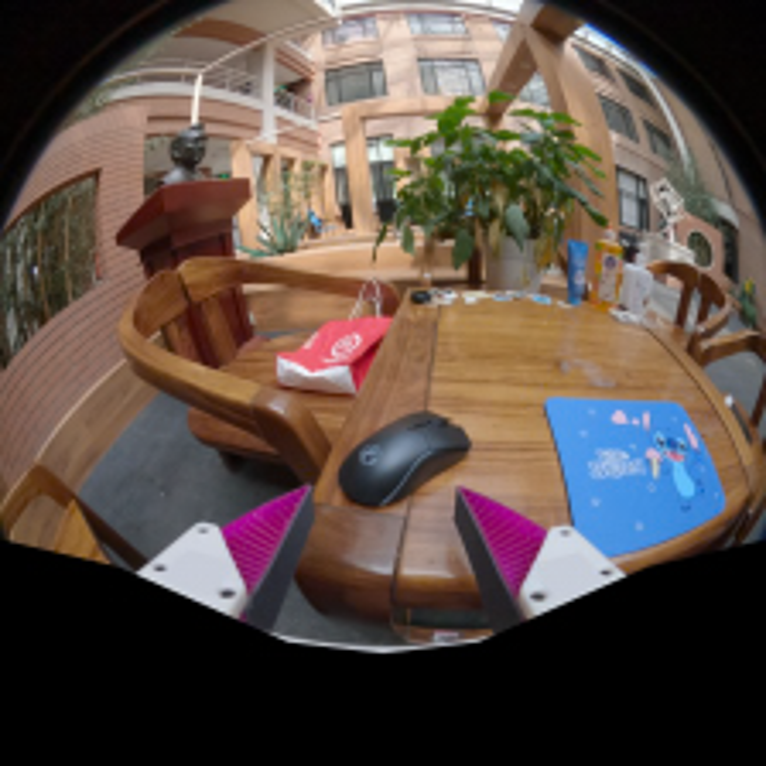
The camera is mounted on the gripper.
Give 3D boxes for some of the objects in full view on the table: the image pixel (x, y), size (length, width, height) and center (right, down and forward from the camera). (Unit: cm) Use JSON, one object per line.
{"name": "black computer mouse", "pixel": [388, 466], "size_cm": [11.1, 5.2, 3.4], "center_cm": [1.9, 6.5, 24.8]}

